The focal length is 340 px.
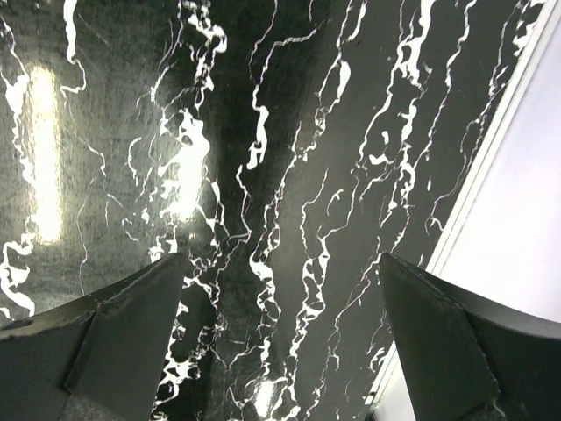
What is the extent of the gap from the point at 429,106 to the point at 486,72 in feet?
0.186

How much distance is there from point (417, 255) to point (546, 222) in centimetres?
11.8

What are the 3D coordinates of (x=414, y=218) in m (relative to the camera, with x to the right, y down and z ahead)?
(0.130, 0.005, 0.343)

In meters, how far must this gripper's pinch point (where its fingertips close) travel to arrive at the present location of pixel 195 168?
0.166

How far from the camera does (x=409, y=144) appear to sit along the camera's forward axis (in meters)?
0.309

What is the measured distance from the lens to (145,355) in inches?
4.27

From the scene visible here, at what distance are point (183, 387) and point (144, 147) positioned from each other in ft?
0.906

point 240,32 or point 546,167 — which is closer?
point 240,32

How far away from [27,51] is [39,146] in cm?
6.6

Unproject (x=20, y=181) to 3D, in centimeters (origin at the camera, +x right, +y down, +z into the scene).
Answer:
(-20.9, -2.6, 26.9)

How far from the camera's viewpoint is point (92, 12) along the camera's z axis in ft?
0.759

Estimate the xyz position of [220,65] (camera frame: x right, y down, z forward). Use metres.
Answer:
(-0.048, -0.112, 0.258)

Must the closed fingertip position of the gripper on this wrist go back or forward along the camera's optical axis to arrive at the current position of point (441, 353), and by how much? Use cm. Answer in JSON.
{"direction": "back", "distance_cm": 5.8}

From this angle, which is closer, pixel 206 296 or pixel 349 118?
pixel 349 118

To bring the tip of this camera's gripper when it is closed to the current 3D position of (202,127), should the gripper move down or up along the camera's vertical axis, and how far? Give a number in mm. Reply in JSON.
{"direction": "up", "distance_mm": 89}

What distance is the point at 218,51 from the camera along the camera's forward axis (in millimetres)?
254

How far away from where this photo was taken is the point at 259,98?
0.272 meters

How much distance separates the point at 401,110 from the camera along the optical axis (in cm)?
29.4

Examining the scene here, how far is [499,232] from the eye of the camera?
358 millimetres

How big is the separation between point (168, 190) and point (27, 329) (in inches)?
9.03

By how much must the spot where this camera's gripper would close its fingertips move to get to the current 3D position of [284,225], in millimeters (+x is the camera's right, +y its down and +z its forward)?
(2, -9, 174)

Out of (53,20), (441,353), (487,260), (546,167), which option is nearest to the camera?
(441,353)

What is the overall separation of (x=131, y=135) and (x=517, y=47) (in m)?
0.328

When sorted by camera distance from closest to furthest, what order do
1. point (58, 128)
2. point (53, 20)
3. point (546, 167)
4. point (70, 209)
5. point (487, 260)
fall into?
point (53, 20) → point (58, 128) → point (70, 209) → point (546, 167) → point (487, 260)

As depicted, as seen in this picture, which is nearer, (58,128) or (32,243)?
(58,128)

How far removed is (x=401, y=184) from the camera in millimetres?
325

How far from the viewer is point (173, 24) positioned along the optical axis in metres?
0.241
